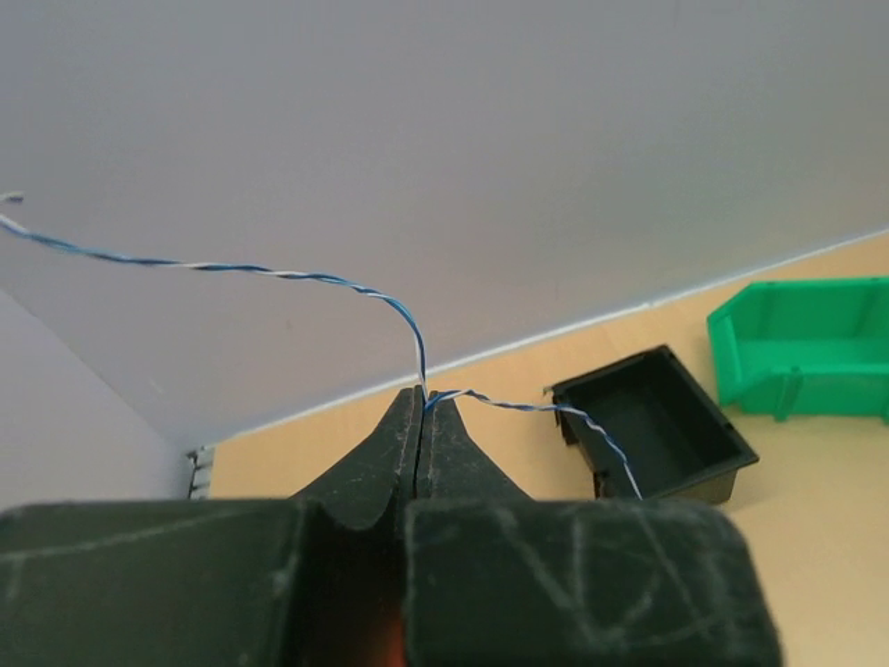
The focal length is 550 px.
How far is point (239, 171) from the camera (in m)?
0.464
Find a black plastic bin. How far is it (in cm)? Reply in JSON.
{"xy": [684, 450], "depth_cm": 52.1}
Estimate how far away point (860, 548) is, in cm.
43.1
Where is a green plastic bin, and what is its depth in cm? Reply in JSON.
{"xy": [800, 348], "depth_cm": 56.8}
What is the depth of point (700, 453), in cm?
50.5
